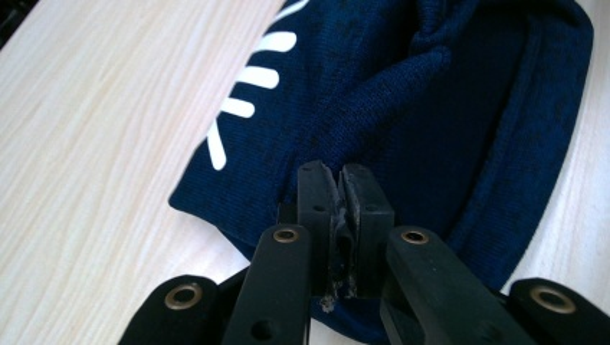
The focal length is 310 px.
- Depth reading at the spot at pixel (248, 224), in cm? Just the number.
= 15.7
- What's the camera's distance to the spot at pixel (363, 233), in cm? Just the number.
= 7.9
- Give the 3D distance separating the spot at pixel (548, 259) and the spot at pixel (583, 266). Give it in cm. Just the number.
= 1.3
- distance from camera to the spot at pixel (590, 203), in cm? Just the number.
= 15.3
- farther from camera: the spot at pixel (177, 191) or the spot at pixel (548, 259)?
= spot at pixel (177, 191)
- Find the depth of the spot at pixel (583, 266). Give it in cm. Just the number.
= 14.5
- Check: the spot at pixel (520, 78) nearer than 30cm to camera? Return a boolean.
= True
